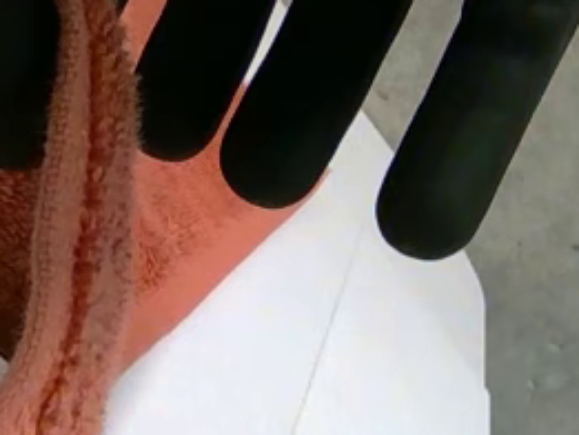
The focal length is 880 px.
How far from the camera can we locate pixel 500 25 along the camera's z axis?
0.121m

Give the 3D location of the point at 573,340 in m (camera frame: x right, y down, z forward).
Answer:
(0.213, 0.094, 0.701)

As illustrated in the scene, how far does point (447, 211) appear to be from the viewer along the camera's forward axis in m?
0.122

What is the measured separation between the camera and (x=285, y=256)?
0.388m

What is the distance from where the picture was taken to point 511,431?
0.742m

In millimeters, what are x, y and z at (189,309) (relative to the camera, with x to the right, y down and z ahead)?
(-34, 31, 296)

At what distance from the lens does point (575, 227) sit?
2.194 feet

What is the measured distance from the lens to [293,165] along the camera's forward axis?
13.3 centimetres

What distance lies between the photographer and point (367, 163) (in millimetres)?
587

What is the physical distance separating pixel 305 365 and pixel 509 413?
1.425 feet

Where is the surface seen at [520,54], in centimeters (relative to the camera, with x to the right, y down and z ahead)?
(3.0, -2.2, 12.1)

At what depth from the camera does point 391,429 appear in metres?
0.384

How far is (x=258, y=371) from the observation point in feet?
1.036
